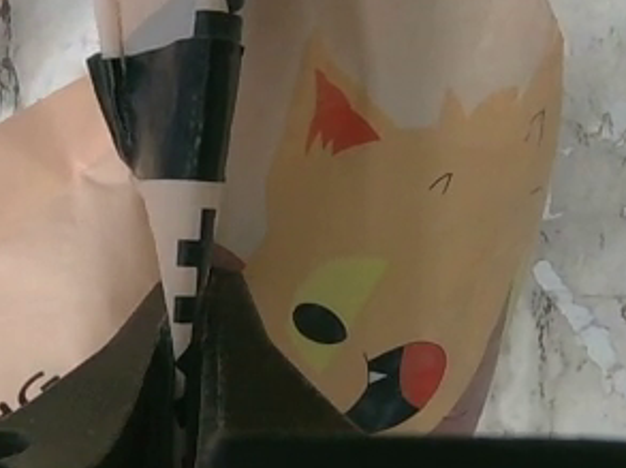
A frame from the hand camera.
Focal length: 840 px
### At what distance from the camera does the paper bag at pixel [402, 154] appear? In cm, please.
I'd estimate 16.0cm.

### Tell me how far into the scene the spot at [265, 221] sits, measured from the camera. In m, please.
The camera is 0.143m from the spot at [265, 221].

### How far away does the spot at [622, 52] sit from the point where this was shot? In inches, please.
Close to 9.7in.

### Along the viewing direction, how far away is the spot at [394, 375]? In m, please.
Around 0.175m.

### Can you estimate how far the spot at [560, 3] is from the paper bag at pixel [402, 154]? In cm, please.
About 11.9cm, straight-line.

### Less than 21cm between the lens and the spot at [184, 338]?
yes

